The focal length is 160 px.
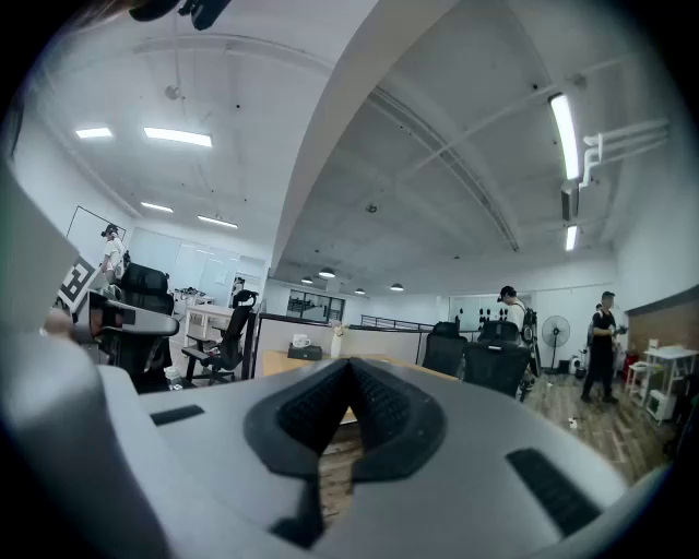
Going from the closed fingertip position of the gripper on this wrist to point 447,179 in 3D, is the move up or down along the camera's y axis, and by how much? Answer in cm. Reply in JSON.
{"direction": "up", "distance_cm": 173.3}

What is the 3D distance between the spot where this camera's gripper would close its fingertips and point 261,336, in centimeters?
122.8

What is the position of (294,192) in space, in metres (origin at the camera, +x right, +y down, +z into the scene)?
(-0.538, -0.812, 1.470)

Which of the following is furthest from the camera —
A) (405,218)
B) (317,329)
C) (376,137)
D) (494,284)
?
(494,284)

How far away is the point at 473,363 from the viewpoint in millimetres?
1021

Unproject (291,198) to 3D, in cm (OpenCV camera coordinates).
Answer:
(-60.2, -80.1, 156.0)

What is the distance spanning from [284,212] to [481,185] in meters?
3.088

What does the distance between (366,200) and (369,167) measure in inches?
33.85

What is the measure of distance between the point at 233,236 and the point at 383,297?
5949 millimetres

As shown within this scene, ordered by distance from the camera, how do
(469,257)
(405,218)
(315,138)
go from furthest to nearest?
(469,257), (405,218), (315,138)

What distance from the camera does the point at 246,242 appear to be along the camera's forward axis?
5016mm

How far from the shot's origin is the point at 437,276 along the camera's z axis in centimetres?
576.2

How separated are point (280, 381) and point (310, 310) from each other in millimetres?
5964

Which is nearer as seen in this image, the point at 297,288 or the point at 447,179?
the point at 447,179

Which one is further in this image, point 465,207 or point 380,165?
point 465,207

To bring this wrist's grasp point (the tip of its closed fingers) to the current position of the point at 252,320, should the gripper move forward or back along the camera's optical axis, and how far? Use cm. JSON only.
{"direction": "forward", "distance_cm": 101.5}

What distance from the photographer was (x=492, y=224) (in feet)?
10.140

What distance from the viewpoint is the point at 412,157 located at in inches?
85.97

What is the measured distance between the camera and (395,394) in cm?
6.4

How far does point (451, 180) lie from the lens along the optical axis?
7.810 feet

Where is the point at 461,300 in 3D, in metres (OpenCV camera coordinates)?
(4.464, 1.025, 5.720)

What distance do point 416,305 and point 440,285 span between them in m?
1.209

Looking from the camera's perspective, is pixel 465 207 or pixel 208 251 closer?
pixel 465 207

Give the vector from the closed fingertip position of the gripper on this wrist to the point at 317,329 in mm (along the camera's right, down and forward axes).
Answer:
(-252, 390, 1181)

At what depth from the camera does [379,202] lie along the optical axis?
3.351 m

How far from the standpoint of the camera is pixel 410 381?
6.7cm

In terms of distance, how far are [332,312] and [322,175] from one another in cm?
454.2
